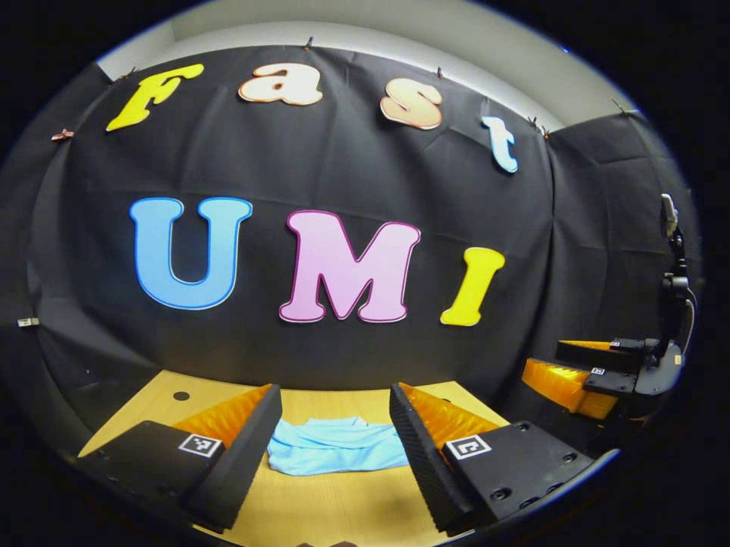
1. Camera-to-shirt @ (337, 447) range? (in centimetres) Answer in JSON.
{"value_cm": 43.9}
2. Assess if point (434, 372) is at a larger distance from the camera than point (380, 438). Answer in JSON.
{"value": true}
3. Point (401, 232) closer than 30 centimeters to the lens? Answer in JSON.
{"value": false}
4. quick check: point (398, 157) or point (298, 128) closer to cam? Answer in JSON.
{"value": "point (298, 128)"}
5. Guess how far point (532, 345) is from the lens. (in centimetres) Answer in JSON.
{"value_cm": 81.1}
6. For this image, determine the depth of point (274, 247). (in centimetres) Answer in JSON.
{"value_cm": 53.5}
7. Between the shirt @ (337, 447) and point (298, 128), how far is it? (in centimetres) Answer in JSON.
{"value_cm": 90.4}
